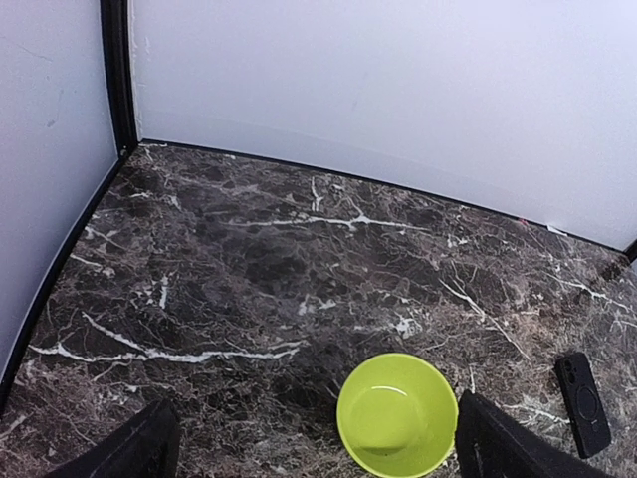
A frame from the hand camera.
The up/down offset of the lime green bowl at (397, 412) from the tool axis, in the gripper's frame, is 179 millimeters down.
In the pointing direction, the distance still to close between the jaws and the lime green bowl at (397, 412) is 135 millimeters.
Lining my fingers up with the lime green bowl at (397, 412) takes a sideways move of 79 millimeters right.
